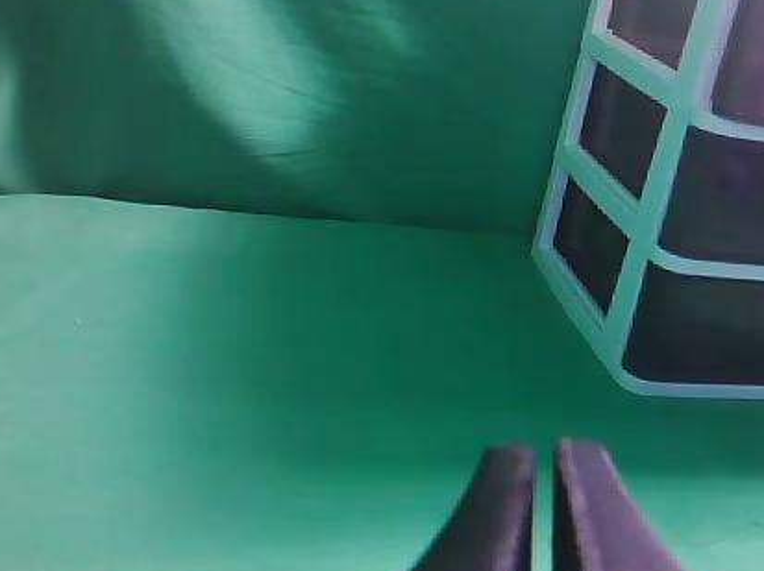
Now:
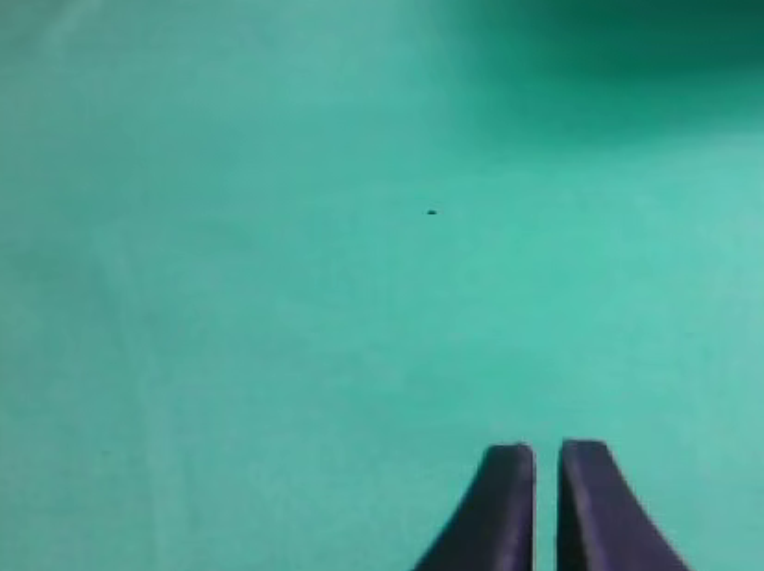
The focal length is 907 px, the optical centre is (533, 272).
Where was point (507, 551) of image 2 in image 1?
on the gripper
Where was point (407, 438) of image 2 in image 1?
out of view
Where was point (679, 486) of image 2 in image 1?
out of view
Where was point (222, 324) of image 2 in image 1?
out of view
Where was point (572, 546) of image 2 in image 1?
on the gripper
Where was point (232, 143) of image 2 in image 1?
out of view
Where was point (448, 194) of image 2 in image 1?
out of view
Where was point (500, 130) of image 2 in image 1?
[184, 509]
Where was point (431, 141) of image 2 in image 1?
[107, 515]
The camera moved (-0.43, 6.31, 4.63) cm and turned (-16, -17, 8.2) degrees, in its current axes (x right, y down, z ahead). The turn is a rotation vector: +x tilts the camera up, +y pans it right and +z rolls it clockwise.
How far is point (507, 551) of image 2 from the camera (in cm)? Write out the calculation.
Match in image 1: it moves with the camera, so can't triangulate
Depth by eye ≈ 8.8 cm
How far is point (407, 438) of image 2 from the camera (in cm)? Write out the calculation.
Match in image 1: out of view, so can't triangulate
Depth by eye ≈ 28.5 cm
